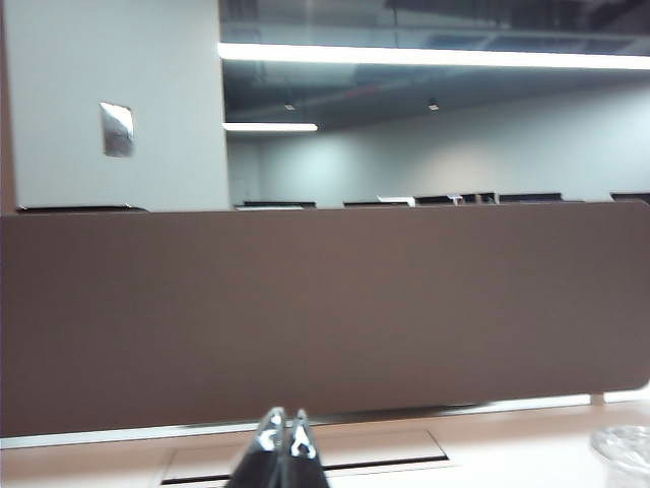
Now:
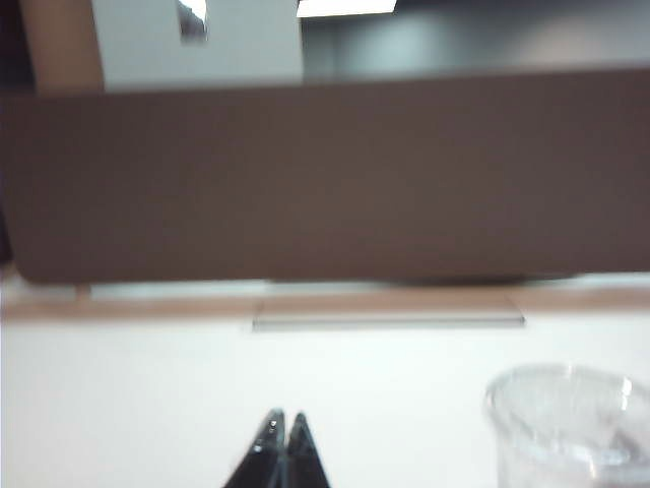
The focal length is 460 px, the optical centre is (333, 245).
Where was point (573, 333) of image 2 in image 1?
[494, 469]
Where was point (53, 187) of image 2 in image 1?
out of view
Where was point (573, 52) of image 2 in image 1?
[473, 172]
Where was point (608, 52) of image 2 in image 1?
[502, 173]
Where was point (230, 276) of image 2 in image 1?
[137, 418]
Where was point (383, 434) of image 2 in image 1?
out of view
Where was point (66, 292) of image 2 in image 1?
out of view
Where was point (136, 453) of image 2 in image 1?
out of view
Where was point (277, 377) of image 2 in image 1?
out of view
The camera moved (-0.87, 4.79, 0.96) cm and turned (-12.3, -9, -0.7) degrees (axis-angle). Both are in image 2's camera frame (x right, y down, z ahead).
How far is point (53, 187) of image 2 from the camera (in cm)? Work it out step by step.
Same point in image 1: out of view, so can't triangulate
Depth ~ 72.4 cm
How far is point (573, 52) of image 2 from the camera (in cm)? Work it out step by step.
Same point in image 1: (473, 172)
Lens distortion: small
With the camera's turn undone = (473, 172) rotated by (12.3, 9, 0.7) degrees = (570, 59)
Parallax in y = 59 - 52 = 7 px, too small to triangulate
Depth ~ 343.2 cm
